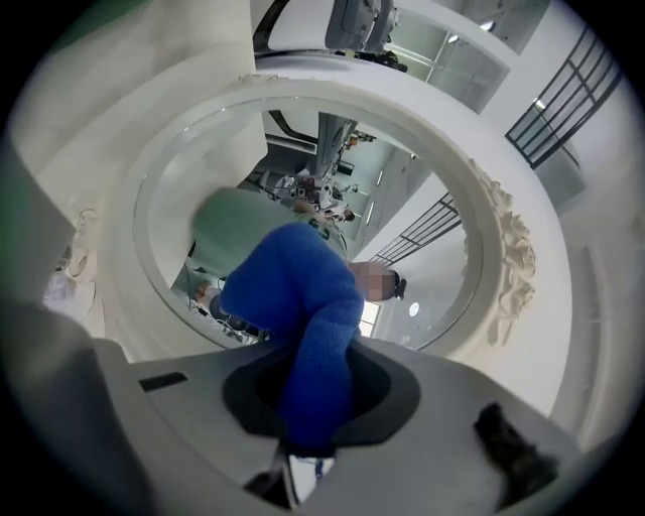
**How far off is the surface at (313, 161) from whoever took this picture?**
Approximately 88.3 centimeters.

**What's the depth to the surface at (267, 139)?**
Approximately 78.2 centimeters.

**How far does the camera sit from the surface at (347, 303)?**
Approximately 9.8 centimeters.

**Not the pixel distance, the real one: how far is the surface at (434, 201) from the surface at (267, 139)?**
Approximately 286.9 centimeters.

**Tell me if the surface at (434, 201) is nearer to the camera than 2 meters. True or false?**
False.

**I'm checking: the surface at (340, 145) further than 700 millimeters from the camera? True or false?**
True.

